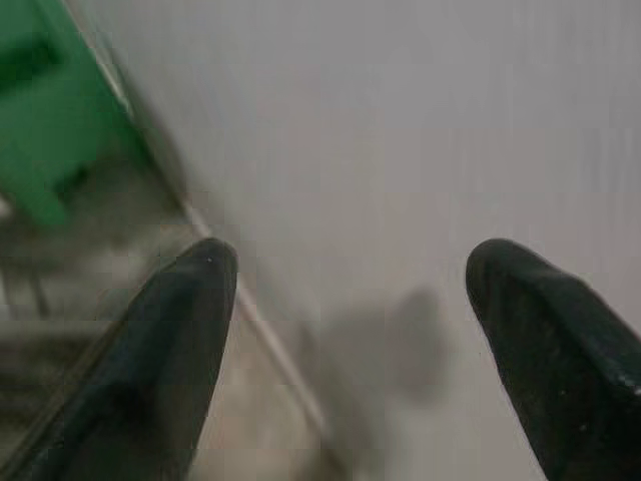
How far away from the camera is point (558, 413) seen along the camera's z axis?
2.66 inches

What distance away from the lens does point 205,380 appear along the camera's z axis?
7.9cm

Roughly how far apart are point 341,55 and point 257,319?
686 millimetres

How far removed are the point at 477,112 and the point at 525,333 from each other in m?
0.085

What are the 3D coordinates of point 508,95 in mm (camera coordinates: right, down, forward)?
(57, -42, 122)

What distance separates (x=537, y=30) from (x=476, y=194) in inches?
2.29

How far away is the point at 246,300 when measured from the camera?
81.1 centimetres

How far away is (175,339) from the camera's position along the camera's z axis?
0.208 ft

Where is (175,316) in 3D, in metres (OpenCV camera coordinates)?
(-0.024, 0.013, 0.066)

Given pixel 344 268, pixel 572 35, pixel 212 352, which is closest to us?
pixel 212 352

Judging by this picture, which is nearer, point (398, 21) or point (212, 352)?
point (212, 352)

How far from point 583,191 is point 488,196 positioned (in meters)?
0.033

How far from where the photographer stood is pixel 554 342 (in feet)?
0.223

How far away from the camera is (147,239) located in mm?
995

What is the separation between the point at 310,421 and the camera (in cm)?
78.1

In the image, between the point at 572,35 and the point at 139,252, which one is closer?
the point at 572,35

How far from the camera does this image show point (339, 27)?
0.178 m

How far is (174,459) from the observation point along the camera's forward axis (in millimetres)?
68

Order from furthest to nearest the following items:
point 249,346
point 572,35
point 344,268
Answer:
1. point 249,346
2. point 344,268
3. point 572,35

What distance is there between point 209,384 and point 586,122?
11.5 cm

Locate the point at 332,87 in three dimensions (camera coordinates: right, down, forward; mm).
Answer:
(5, -74, 204)

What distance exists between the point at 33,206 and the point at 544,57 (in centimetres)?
107.2
